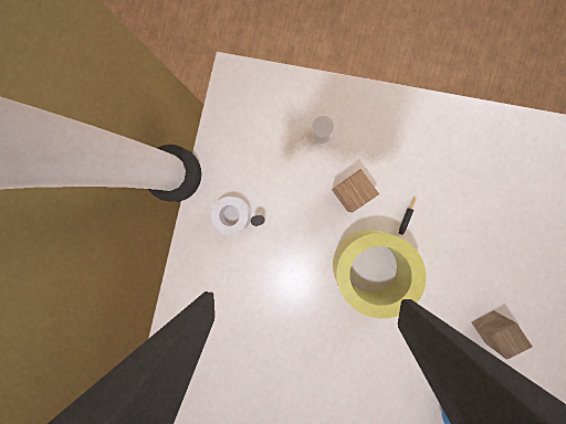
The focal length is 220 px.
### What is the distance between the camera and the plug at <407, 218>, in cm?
31.1 centimeters

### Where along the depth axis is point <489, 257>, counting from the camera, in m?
0.307 meters

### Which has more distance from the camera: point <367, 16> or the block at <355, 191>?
point <367, 16>

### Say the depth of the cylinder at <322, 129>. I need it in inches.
11.9 inches

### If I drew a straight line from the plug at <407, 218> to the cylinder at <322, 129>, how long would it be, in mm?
174 millimeters

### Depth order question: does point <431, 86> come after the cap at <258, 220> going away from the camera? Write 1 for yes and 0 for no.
1

